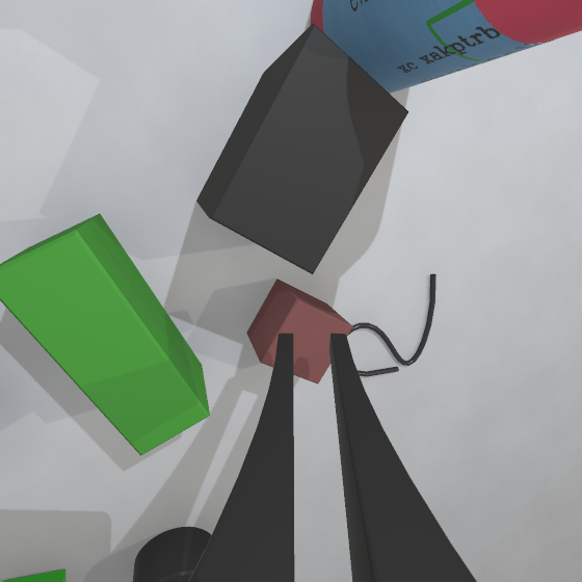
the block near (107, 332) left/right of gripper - left
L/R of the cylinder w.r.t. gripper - left
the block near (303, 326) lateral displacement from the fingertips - left 0.003 m
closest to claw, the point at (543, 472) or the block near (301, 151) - the block near (301, 151)
